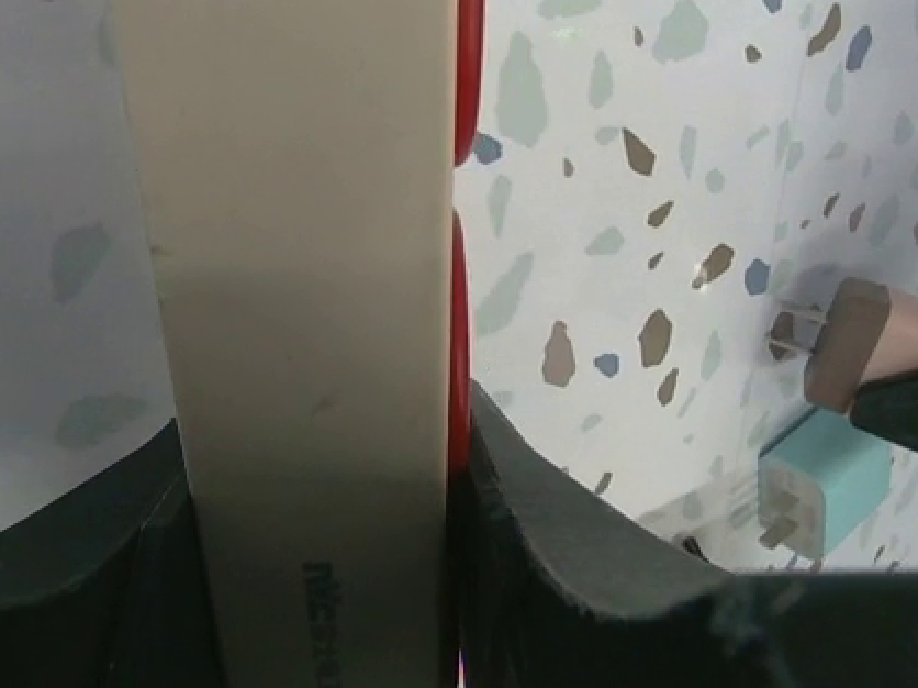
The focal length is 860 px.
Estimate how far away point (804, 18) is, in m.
0.256
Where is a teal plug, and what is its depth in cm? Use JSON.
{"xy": [826, 473], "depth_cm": 29.8}
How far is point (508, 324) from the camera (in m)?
0.219
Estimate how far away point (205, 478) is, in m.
0.088
